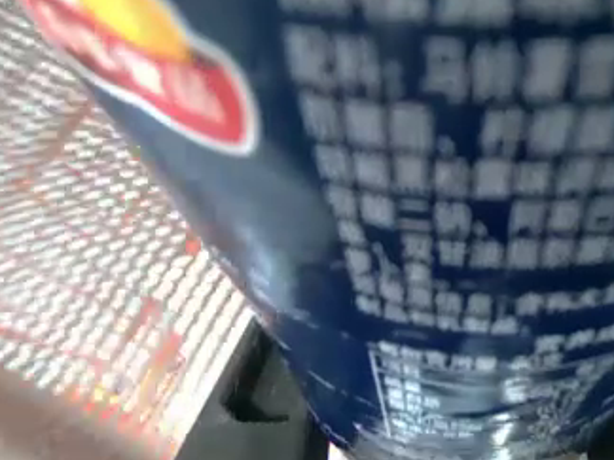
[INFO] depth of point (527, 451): 6.7 centimetres
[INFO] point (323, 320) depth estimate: 5.1 centimetres
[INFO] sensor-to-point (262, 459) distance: 7.5 centimetres
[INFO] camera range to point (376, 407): 6.1 centimetres
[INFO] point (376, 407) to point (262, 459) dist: 2.0 centimetres
